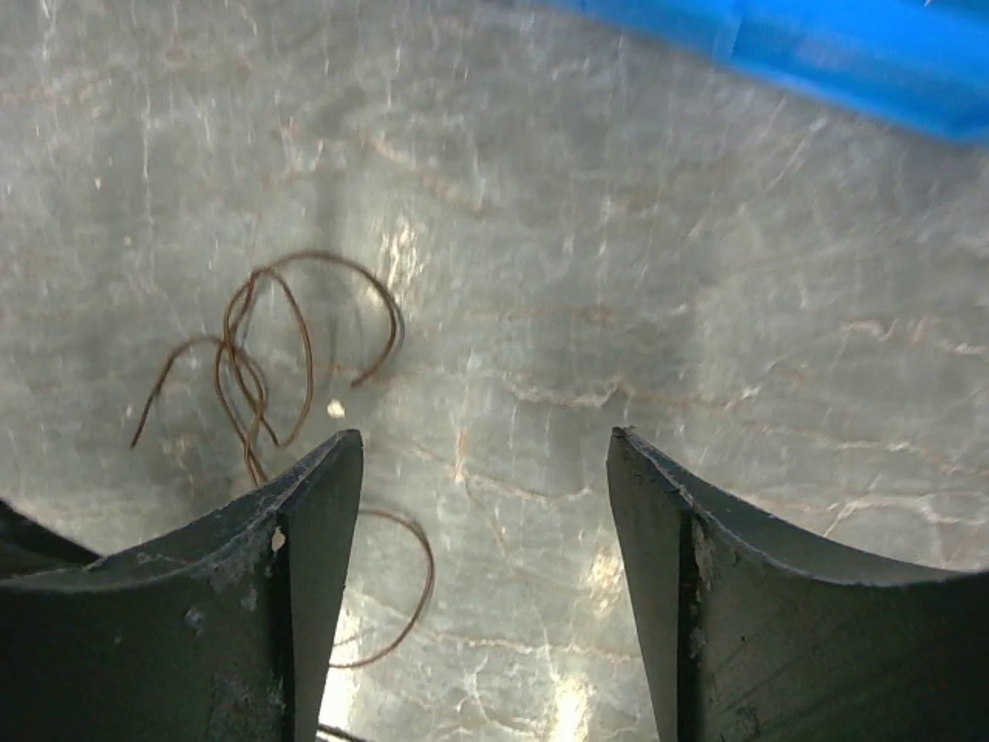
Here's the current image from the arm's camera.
Are my fingertips within 30 cm of the blue bin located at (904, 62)? Yes or no? Answer: Yes
